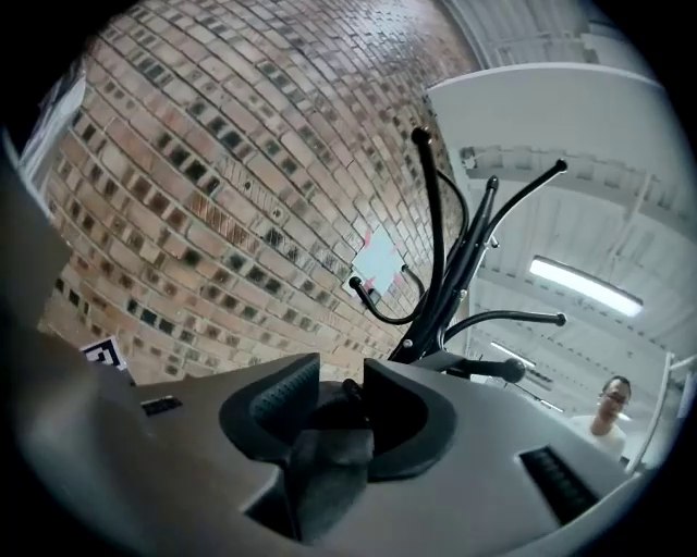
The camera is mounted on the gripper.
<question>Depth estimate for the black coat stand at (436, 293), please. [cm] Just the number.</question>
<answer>18.5</answer>
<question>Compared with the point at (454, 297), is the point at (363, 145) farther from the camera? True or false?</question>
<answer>true</answer>
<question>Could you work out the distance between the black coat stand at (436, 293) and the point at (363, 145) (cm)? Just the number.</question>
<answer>60.2</answer>
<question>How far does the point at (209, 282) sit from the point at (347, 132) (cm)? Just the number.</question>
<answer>65.5</answer>
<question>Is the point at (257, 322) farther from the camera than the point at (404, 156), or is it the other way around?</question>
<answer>point at (404, 156)</answer>
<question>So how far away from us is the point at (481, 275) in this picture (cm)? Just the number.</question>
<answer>202.2</answer>
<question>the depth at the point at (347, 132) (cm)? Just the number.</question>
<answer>46.3</answer>
